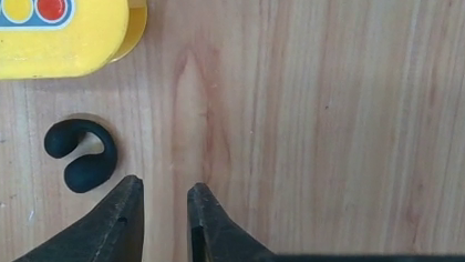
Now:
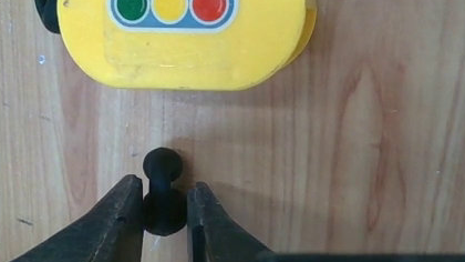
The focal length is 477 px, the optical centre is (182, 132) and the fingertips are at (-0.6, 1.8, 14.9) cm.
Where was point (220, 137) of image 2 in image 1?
[78, 118]
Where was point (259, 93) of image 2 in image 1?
[107, 78]
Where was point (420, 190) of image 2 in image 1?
[239, 147]
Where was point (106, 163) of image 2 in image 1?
out of view
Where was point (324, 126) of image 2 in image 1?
[162, 102]
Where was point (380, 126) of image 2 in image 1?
[205, 98]
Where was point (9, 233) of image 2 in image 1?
out of view
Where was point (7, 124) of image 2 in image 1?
out of view
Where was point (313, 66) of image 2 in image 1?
[149, 53]
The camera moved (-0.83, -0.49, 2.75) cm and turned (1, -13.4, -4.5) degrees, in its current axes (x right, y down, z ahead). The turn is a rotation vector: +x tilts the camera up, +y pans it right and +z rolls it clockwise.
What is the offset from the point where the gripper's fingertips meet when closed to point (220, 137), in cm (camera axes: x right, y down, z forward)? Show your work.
In image 1: (78, 118)
Lens distortion: small
Without the rotation = (78, 118) rotated by (-1, 13.4, 4.5) degrees = (192, 123)
Parallax in x = 192 - 220 = -28 px
Pixels from centre = 192 - 182 = 10 px
Depth = (focal length × move right - pixels from centre × move ahead) / parallax = (477 × (-0.83) - 10 × 2.75) / (-28) = (-395.91 - 27.5) / (-28) = -423.41 / (-28) = 15.1 cm
Right of the camera = (x - centre x) × depth / focal length = (220 - 182) × 15.1 / 477 = 1.2 cm
Down from the camera = (y - centre y) × depth / focal length = (137 - 132) × 15.1 / 477 = 0.2 cm
Offset = (right, down, depth) - fingertips = (1.2, 0.2, 15.1) - (-0.6, 1.8, 14.9) = (1.8, -1.6, 0.2) cm
If I closed now, would that point be between the fingertips? maybe
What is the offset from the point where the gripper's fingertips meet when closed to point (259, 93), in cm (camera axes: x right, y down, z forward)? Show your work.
In image 1: (107, 78)
Lens distortion: small
Without the rotation = (107, 78) rotated by (-1, 13.4, 4.5) degrees = (223, 86)
Parallax in x = 223 - 259 = -36 px
Pixels from centre = 223 - 182 = 41 px
Depth = (focal length × move right - pixels from centre × move ahead) / parallax = (477 × (-0.83) - 41 × 2.75) / (-36) = (-395.91 - 112.75) / (-36) = -508.66 / (-36) = 14.1 cm
Right of the camera = (x - centre x) × depth / focal length = (259 - 182) × 14.1 / 477 = 2.3 cm
Down from the camera = (y - centre y) × depth / focal length = (93 - 132) × 14.1 / 477 = -1.2 cm
Offset = (right, down, depth) - fingertips = (2.3, -1.2, 14.1) - (-0.6, 1.8, 14.9) = (2.9, -3.0, -0.8) cm
If I closed now, would that point be between the fingertips? no
